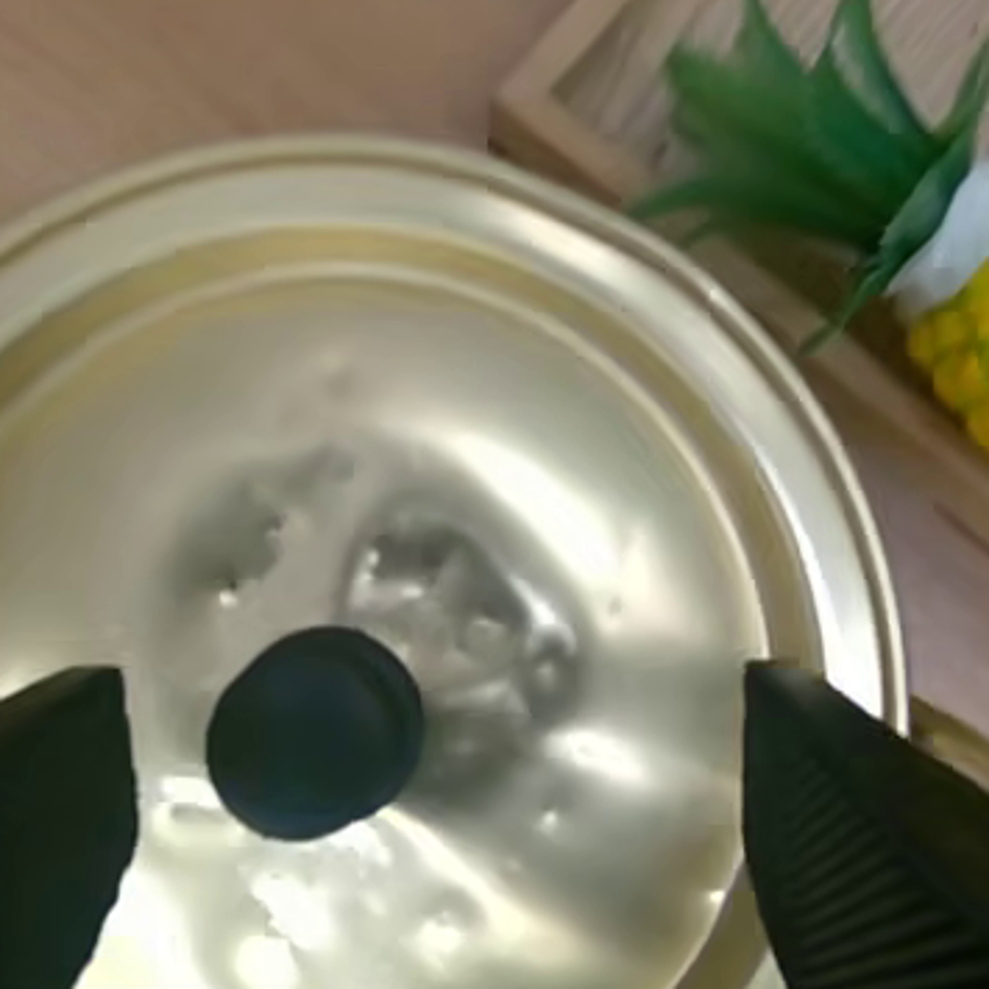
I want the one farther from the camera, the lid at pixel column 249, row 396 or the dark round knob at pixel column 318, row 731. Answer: The more distant is the lid.
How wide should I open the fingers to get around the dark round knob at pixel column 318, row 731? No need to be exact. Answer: Somewhere near 3 cm.
